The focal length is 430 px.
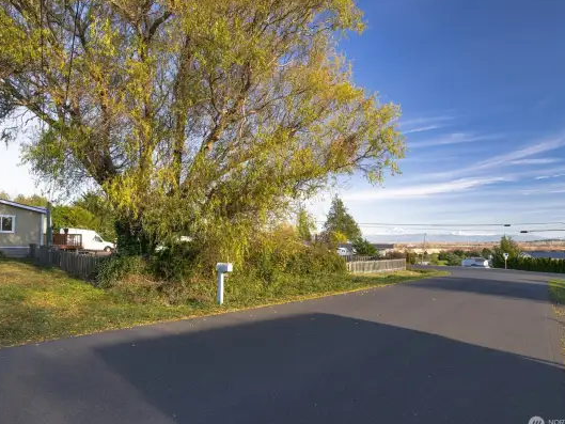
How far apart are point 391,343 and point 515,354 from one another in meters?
1.82

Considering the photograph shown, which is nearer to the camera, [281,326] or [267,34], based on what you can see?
[281,326]

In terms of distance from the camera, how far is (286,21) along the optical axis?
11.9 m

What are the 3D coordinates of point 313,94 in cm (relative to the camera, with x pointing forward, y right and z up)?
(1228, 88, 336)

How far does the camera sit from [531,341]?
764 centimetres

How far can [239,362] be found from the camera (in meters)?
5.68

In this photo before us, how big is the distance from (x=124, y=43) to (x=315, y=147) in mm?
5699

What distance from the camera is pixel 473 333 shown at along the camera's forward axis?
26.5ft

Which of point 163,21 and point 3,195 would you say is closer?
point 163,21

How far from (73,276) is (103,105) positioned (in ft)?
23.1

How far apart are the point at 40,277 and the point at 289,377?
11.8 m

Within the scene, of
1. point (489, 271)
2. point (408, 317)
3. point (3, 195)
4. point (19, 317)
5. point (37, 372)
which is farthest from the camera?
point (3, 195)

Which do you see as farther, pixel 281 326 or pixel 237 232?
pixel 237 232

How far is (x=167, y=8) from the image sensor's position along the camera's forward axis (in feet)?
35.4

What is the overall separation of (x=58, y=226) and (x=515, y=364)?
34.3 metres

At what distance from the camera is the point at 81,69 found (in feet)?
32.2

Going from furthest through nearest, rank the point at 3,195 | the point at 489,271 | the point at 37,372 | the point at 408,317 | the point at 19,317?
the point at 3,195
the point at 489,271
the point at 408,317
the point at 19,317
the point at 37,372

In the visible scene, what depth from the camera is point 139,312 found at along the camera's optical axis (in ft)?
29.4

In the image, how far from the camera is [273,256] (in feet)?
49.5

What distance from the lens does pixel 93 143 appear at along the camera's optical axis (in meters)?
10.7

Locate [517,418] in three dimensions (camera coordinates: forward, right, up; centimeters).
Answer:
(419, 226, -199)

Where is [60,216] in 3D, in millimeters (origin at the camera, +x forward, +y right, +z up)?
(33754, -17931, -344)

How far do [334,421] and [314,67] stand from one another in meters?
10.8
